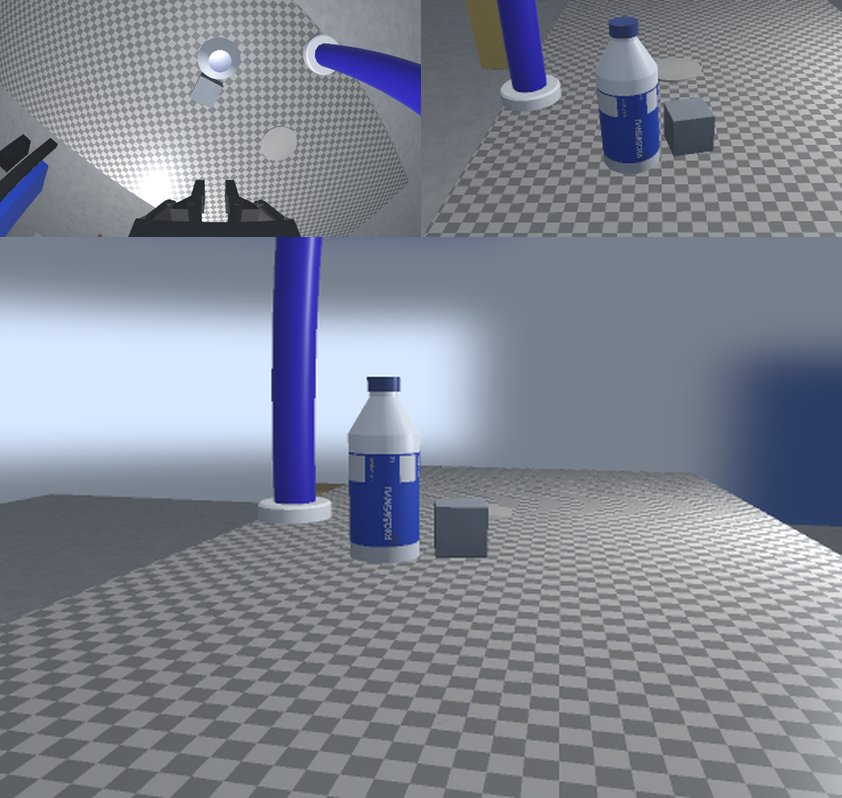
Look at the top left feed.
pointing at the cube seen at x=206, y=91: required horizontal and vertical move
Measure in cm.
The offset is 1.7 centimetres to the left and 2.5 centimetres up.
Along the gripper's pointing direction, how far is the fingertip plane from the coaster seen at x=279, y=143 in cm?
32.5 centimetres ahead.
In the approach direction, what's the distance between the fingertips and the bottle seen at x=219, y=58 in cm?
15.4 centimetres ahead.
Is the cube seen at x=206, y=91 still farther away than 10 centimetres along the line the tool tip is pointing? (Y/N)
Y
Which side of the fingers is the coaster seen at x=279, y=143 on, and how far over in cm?
Approximately 15.2 centimetres to the right.
